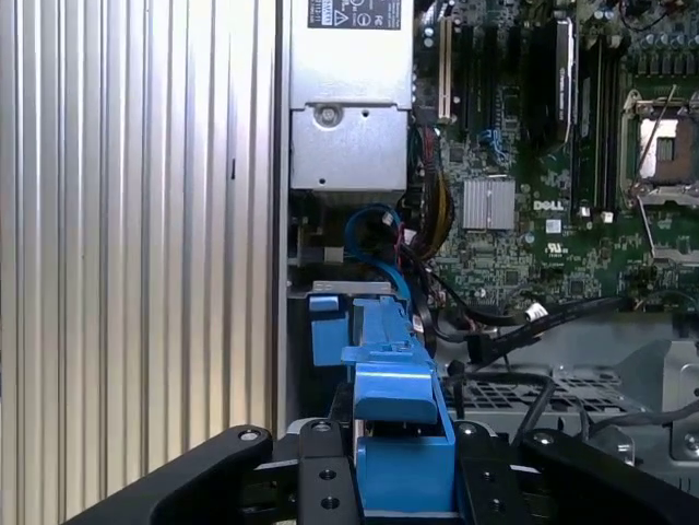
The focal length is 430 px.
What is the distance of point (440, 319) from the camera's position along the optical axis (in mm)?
386

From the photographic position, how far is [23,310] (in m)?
0.41

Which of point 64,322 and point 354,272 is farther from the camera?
point 64,322

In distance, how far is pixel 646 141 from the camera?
14.55 inches

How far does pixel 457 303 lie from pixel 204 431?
0.866ft

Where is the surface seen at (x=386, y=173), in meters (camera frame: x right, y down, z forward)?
(0.019, -0.050, 0.232)

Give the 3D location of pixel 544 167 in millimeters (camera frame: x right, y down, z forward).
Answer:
(169, -86, 373)

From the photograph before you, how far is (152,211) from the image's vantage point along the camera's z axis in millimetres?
400

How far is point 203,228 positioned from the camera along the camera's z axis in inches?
15.75

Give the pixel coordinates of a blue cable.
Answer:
(352, 234)

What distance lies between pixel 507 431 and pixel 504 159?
22.1 cm

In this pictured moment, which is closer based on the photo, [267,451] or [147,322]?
[267,451]

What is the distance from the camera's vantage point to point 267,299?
402 mm

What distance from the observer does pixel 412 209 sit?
35.8cm

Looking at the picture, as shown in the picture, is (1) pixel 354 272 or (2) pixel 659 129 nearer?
(1) pixel 354 272

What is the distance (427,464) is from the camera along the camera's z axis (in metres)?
0.10

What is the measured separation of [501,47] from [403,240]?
0.665ft

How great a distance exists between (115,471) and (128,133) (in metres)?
0.32
